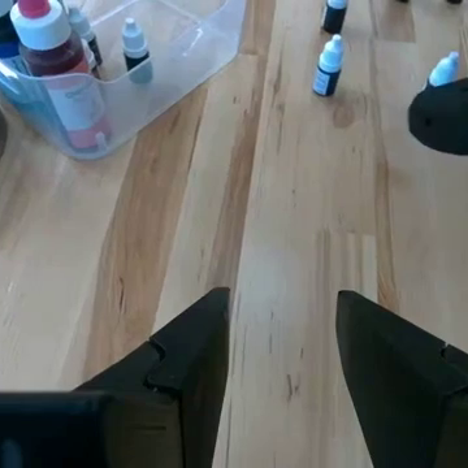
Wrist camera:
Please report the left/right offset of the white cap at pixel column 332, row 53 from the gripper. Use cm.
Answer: 4.9 cm right.
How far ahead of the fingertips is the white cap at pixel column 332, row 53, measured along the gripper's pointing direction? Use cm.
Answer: 25.1 cm.
